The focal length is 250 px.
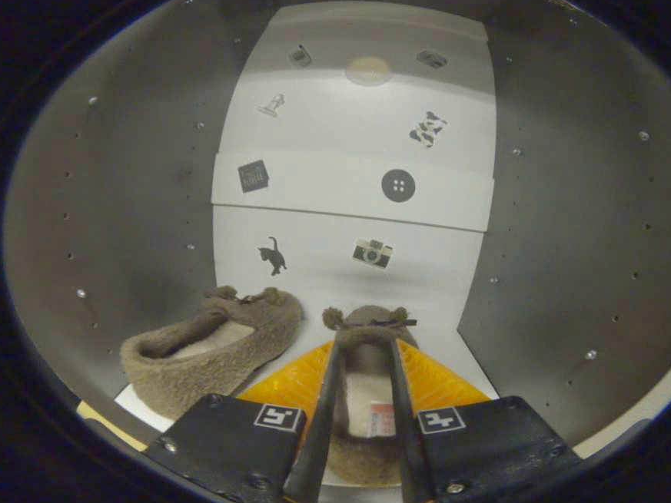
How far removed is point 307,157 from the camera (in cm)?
26.7

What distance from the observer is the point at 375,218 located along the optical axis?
0.274 m

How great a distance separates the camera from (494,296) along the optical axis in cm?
22.0

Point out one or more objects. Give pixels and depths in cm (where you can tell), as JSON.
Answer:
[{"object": "shoe cabinet", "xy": [121, 220]}, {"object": "white back wall", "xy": [343, 120], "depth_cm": 25.2}, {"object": "fuzzy brown slipper", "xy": [205, 355]}]

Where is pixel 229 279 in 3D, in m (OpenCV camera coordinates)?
(-0.145, 0.043, 0.320)

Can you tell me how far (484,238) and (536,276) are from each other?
0.359ft

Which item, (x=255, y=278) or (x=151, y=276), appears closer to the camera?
(x=151, y=276)

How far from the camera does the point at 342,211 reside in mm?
277

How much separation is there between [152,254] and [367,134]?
265mm

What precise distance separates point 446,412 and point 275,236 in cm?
26.8

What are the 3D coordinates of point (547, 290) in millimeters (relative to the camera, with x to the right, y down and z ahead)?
(160, 35, 140)

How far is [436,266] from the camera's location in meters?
0.277

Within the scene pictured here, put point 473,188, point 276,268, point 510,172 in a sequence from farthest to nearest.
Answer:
point 276,268 > point 473,188 > point 510,172

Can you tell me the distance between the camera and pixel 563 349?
10.5 centimetres

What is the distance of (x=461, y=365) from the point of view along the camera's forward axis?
0.226 meters

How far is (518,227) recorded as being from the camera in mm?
191

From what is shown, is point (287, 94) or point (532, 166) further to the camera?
point (287, 94)

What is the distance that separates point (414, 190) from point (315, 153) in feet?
0.398
